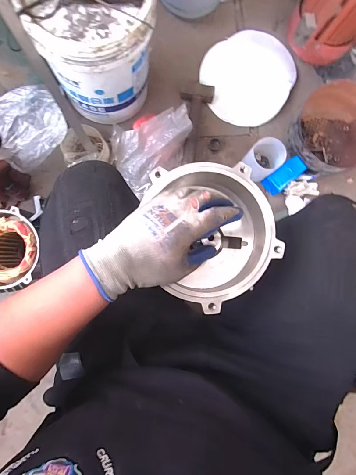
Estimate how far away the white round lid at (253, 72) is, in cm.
90.1
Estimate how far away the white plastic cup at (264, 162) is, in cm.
84.0
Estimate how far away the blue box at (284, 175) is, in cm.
85.0
